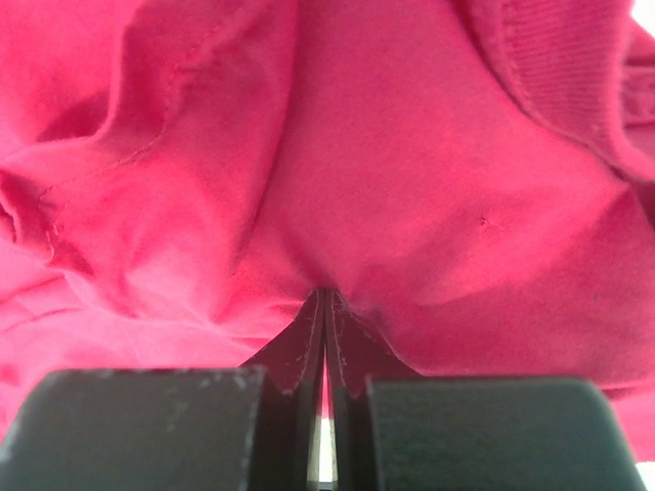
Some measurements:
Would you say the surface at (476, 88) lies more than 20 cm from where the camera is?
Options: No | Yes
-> No
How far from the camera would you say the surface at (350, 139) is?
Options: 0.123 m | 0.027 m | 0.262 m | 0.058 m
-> 0.123 m
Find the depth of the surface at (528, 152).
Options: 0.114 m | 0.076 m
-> 0.114 m
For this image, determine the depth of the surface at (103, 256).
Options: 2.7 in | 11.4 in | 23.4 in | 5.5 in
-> 5.5 in
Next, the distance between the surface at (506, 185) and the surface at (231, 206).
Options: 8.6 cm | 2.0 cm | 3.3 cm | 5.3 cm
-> 8.6 cm
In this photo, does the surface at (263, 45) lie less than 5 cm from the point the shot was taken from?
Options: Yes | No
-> No
